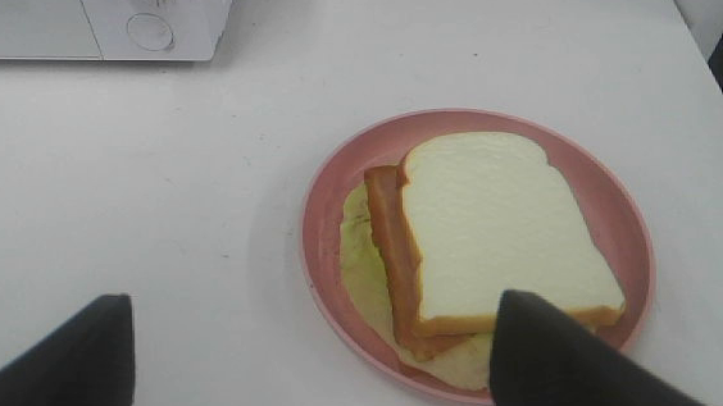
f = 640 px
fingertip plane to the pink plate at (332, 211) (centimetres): 28.6
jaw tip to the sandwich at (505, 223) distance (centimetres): 27.1
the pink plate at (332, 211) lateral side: right
